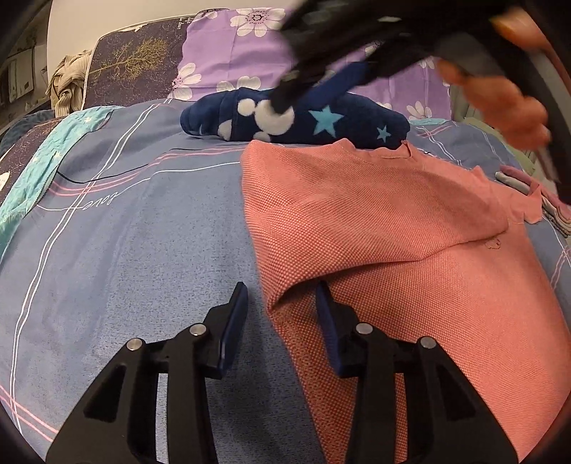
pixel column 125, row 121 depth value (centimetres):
34
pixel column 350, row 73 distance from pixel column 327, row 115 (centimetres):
18
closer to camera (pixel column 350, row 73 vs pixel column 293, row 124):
pixel column 350, row 73
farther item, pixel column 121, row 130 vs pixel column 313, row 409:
pixel column 121, row 130
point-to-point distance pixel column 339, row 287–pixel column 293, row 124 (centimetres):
27
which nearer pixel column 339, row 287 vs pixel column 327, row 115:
pixel column 339, row 287
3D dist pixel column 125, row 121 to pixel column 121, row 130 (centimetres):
4
